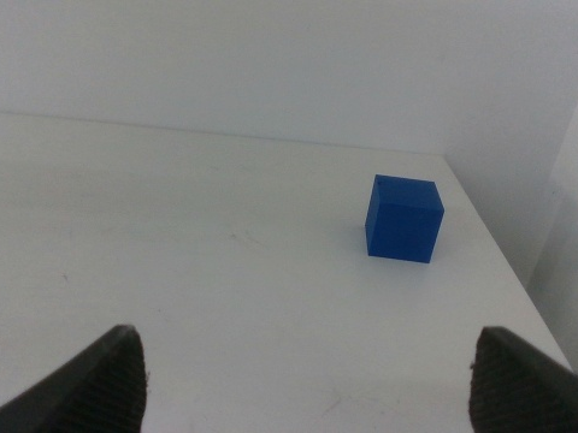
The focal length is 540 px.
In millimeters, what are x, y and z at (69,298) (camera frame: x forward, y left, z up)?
(363, 146, -55)

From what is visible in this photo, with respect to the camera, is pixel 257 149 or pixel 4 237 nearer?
pixel 4 237

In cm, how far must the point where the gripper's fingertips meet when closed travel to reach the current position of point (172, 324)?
25.2

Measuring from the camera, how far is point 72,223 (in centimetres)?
44.2

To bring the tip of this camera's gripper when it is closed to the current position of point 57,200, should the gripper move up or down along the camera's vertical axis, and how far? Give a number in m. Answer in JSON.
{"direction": "up", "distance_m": 0.045}

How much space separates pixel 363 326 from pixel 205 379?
11.8 cm

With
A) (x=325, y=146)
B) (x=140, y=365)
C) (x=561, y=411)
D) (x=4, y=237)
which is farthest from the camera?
(x=325, y=146)

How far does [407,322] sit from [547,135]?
1.306 ft

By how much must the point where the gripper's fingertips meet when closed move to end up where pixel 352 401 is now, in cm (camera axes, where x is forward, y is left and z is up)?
(20.1, -3.1, -7.7)

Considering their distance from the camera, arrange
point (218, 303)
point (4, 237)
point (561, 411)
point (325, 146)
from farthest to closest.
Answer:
point (325, 146)
point (4, 237)
point (218, 303)
point (561, 411)

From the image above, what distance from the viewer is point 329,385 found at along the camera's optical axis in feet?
1.076

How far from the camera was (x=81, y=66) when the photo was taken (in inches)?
24.19

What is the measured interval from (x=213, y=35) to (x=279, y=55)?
0.076m

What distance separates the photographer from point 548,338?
15.49 inches

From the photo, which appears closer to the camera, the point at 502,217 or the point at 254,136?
the point at 254,136

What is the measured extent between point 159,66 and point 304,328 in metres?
0.382

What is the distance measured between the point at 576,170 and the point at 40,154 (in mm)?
587

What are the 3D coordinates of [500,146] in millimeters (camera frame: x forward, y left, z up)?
(670, -258, 86)

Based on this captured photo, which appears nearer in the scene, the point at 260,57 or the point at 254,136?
the point at 260,57

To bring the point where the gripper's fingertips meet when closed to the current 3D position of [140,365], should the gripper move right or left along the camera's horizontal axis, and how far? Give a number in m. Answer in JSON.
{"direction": "left", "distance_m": 0.036}

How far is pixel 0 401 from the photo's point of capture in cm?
28.7

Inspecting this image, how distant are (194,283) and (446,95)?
398 millimetres

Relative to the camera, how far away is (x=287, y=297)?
0.393 metres

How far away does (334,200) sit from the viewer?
0.535 m

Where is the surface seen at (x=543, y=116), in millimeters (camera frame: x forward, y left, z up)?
(652, -302, 119)

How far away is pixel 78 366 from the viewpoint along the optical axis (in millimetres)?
94

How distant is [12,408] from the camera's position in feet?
0.263
